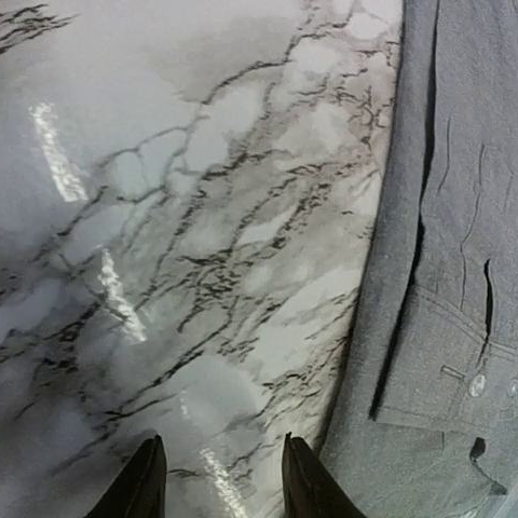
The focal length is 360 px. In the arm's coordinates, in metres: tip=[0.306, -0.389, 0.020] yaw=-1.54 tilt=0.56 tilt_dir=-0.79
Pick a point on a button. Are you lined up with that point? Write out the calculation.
Button: at (476, 389)
Going straight down, the gripper lands at: (210, 439)
Gap right in the picture ≈ 0.145 m
Gap up in the picture ≈ -0.017 m (as if seen from straight overhead; perspective puts the point's pixel above the landing spot)
Picture right, in the arm's axes = (cos(yaw), sin(yaw)) = (cos(-1.54), sin(-1.54)) = (0.031, -1.000)
Picture up, in the arm's axes = (-sin(yaw), cos(yaw)) = (1.000, 0.031)
Move = gap right · picture right + gap up · picture up = 0.145 · (0.031, -1.000) + (-0.017) · (1.000, 0.031) = (-0.013, -0.146) m
Target = tip + move = (0.306, -0.389) + (-0.013, -0.146) = (0.293, -0.535) m
Distance to move = √((-0.013)² + (-0.146)²) = 0.147 m
Lined up (within 0.02 m)? 0.147 ≥ 0.02, so no
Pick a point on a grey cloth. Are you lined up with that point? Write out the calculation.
Grey cloth: at (427, 439)
Going straight down, the gripper lands at: (210, 439)
Gap right in the picture ≈ 0.106 m
Gap up in the picture ≈ -0.033 m
Picture right, in the arm's axes = (cos(yaw), sin(yaw)) = (cos(-1.54), sin(-1.54)) = (0.031, -1.000)
Picture up, in the arm's axes = (-sin(yaw), cos(yaw)) = (1.000, 0.031)
Move = gap right · picture right + gap up · picture up = 0.106 · (0.031, -1.000) + (-0.033) · (1.000, 0.031) = (-0.030, -0.107) m
Target = tip + move = (0.306, -0.389) + (-0.030, -0.107) = (0.276, -0.496) m
Distance to move = √((-0.030)² + (-0.107)²) = 0.111 m
Lined up (within 0.02 m)? 0.111 ≥ 0.02, so no
